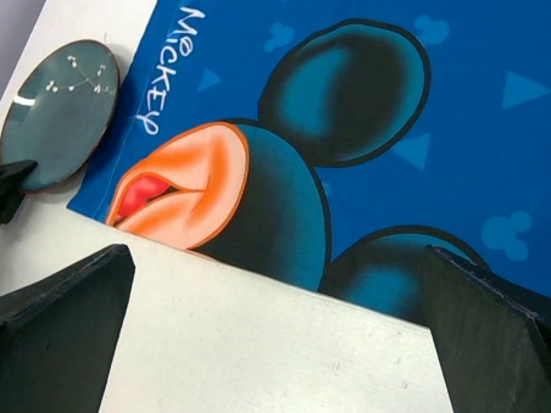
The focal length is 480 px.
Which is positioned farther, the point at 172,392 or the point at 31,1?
the point at 31,1

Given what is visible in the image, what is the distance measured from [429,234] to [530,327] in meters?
0.289

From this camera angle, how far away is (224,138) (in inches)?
19.17

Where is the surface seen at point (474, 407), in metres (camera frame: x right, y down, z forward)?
(0.045, 0.045, 0.109)

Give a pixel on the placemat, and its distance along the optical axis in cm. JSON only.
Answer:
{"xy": [434, 81], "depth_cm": 39.7}

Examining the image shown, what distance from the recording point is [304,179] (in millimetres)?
428

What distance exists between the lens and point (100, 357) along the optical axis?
0.125 meters

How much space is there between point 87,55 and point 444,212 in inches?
19.57

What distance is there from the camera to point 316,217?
1.353 feet

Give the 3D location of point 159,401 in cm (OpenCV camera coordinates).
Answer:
(-10.4, 17.5, 43.5)

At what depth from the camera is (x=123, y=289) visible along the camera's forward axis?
0.470 feet

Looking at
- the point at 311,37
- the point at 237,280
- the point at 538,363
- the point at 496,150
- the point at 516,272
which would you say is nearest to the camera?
the point at 538,363

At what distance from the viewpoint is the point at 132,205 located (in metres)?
0.522

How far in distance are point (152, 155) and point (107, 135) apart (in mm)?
87

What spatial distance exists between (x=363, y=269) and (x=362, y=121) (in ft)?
0.427

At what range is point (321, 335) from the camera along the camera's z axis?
1.252 ft

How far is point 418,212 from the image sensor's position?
1.221 ft

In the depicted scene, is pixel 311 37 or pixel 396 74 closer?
pixel 396 74
